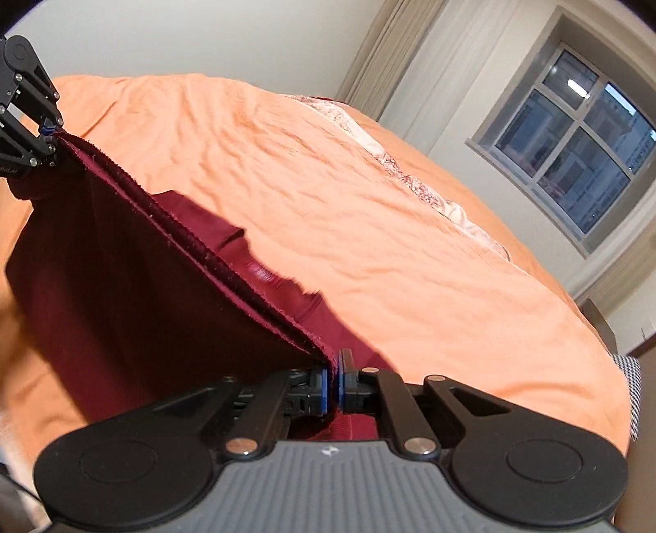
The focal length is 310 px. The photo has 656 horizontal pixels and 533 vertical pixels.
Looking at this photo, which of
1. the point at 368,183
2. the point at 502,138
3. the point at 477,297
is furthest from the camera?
the point at 502,138

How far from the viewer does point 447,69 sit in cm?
207.8

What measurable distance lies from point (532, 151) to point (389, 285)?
3.113m

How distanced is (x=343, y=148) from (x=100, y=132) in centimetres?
59.0

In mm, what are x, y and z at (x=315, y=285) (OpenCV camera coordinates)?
(-22, -5, 433)

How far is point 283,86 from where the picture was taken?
2222mm

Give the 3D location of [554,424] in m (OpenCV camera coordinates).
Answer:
(0.055, 0.033, 0.055)

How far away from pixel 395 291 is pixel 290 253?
0.582 ft

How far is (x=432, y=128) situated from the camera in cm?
243.3

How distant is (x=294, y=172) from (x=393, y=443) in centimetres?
60.7

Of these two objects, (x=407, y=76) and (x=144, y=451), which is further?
(x=407, y=76)

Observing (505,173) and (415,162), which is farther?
(505,173)

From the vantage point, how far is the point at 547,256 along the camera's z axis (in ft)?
6.999

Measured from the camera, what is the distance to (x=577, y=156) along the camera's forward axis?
2.112m

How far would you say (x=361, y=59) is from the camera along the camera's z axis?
2.421 m

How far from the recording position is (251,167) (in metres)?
0.554

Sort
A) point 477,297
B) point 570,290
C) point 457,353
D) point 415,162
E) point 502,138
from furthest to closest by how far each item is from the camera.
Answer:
point 502,138 → point 570,290 → point 415,162 → point 477,297 → point 457,353

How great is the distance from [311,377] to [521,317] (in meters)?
0.590

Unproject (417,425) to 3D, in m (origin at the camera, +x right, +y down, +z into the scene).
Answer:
(0.020, 0.032, 0.064)

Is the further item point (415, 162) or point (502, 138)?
point (502, 138)

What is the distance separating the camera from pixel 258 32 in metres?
1.598

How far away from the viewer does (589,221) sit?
2281mm

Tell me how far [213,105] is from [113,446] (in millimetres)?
842
